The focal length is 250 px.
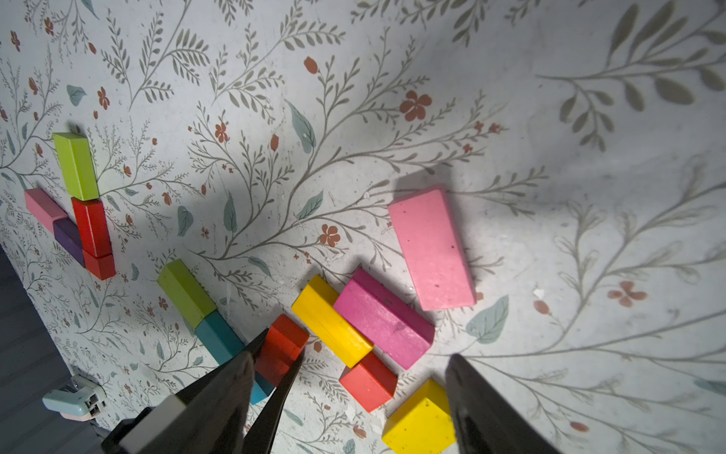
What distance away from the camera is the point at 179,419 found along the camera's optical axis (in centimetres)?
6.5

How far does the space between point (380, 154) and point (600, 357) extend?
149 mm

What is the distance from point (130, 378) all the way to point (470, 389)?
530 mm

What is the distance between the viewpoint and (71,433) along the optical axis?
55.4cm

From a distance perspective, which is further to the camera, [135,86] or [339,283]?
[135,86]

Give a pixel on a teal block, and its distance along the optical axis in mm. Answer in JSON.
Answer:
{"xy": [218, 338], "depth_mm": 238}

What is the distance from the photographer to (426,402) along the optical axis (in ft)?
0.532

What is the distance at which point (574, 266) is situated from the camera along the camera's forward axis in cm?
12.2

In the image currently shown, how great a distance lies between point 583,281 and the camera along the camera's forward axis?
0.122 m

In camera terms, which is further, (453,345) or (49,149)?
(49,149)

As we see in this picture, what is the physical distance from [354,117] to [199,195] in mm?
151

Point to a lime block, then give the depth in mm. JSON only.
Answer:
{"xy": [182, 290], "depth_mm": 239}

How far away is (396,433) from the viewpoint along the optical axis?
180 mm

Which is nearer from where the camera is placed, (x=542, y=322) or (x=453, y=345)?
(x=542, y=322)

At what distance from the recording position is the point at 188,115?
7.67 inches

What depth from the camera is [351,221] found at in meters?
0.164

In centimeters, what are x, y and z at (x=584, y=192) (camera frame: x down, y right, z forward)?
(-1.2, 10.3, 11.3)

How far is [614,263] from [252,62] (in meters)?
0.218

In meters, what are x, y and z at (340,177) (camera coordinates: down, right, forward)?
(-0.026, -0.007, 0.158)
